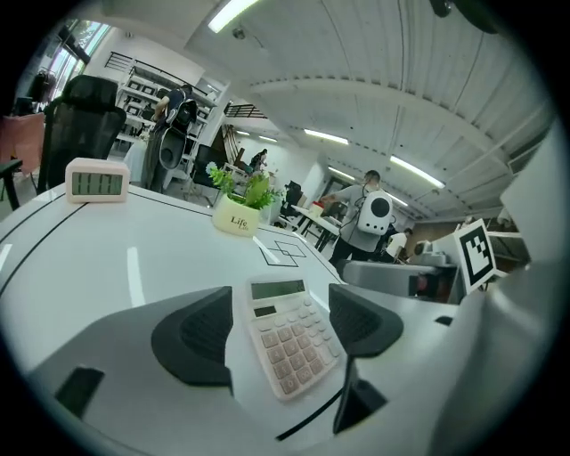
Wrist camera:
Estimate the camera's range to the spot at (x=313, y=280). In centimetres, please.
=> 31.9
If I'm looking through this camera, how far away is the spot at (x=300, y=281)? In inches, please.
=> 8.3
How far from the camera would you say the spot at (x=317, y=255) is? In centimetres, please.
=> 46.9
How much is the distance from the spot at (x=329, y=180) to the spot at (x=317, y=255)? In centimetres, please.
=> 495.1
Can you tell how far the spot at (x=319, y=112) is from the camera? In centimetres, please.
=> 256.4
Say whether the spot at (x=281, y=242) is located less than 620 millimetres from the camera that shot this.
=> yes
